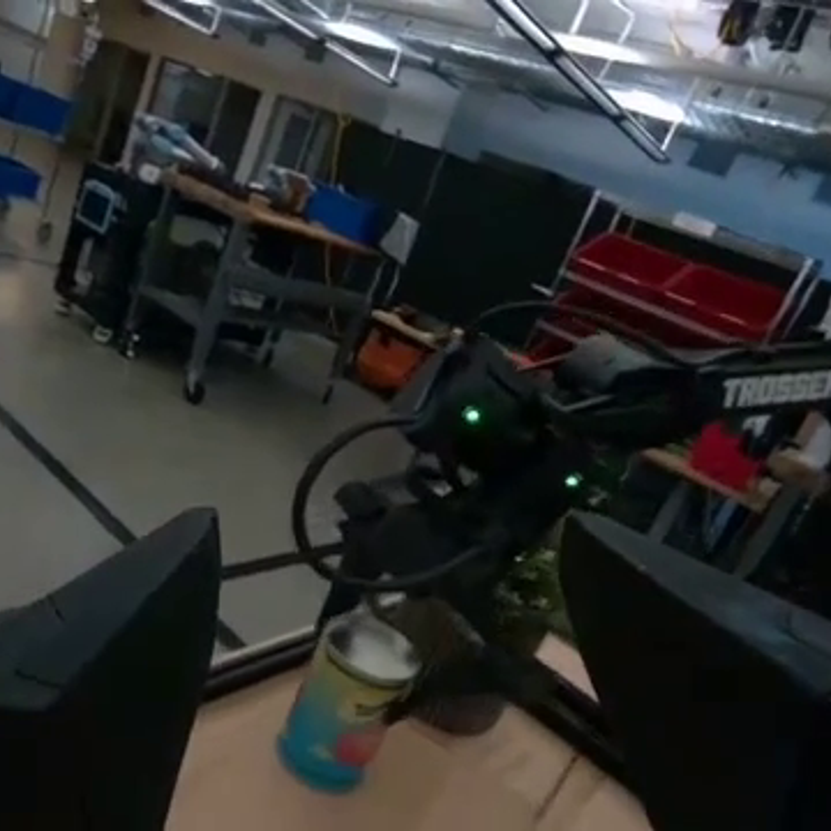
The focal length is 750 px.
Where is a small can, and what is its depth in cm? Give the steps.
Position in the image: (365, 665)
Edge pixels: (304, 783), (384, 624)
Span in the image = sqrt((384 - 304)**2 + (783 - 624)**2) = 178 px
True span ~ 11.7 cm
Distance from the camera = focal length * true span / span in the image = 750 * 11.7 / 178 = 49.3 cm
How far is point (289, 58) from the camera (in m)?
5.205
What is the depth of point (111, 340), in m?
4.180
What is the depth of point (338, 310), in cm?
451.0
